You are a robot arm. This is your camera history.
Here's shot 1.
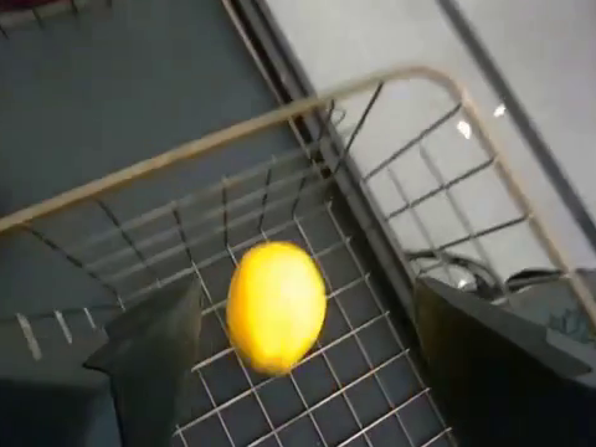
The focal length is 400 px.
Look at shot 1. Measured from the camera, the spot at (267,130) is 299 millimetres away.
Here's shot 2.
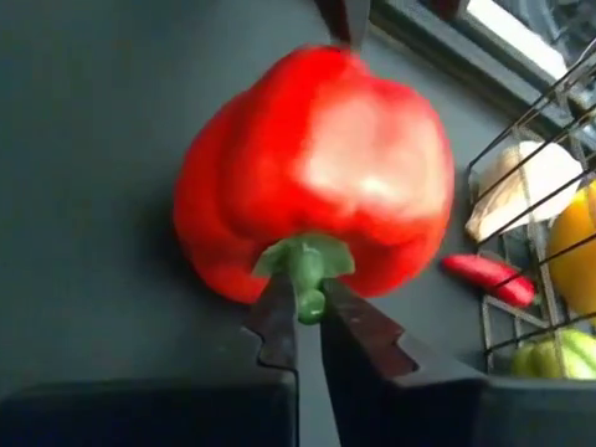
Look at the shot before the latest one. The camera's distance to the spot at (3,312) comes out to 231 millimetres.
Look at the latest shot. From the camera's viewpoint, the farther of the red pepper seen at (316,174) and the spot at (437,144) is the spot at (437,144).
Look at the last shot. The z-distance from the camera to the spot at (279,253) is 107 millimetres.
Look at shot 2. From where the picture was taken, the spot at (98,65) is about 151 millimetres away.
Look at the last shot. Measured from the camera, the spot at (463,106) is 302 millimetres away.
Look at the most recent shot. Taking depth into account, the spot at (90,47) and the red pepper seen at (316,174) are 117 millimetres apart.
